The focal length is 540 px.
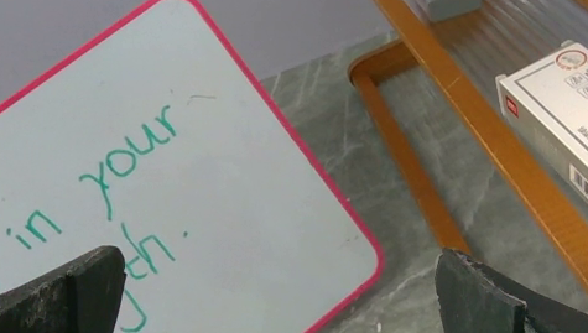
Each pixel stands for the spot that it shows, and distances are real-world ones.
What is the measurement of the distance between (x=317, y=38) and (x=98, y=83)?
1.251 feet

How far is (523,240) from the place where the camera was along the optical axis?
1.510 ft

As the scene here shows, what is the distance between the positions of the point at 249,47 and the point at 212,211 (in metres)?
0.363

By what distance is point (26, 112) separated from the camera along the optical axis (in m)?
0.416

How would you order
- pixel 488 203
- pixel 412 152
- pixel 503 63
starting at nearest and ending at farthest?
1. pixel 503 63
2. pixel 488 203
3. pixel 412 152

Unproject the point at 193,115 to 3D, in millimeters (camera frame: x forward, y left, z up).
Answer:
(436, 81, 40)

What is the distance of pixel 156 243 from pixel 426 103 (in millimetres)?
348

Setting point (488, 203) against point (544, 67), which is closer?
point (544, 67)

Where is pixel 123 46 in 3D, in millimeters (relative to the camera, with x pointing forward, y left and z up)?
(429, 134, 94)

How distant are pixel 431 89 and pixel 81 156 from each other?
39.5 centimetres

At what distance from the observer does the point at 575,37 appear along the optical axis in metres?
0.393

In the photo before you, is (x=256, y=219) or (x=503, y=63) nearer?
(x=503, y=63)

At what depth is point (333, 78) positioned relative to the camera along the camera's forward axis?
71.6 centimetres

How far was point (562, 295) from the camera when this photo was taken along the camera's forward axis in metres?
0.416

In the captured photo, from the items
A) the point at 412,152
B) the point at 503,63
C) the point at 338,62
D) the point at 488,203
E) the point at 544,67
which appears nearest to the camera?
the point at 544,67

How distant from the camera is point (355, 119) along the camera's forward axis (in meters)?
0.648

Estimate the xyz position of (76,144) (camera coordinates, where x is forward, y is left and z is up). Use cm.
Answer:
(42.2, 17.0, 1.7)

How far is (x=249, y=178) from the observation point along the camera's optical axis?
443 millimetres

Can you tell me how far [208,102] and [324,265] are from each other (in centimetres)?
16.6

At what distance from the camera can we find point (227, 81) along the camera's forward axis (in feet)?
1.447

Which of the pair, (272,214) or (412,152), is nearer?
(272,214)

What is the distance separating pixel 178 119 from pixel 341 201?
0.491 ft

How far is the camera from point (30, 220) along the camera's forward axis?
415 mm
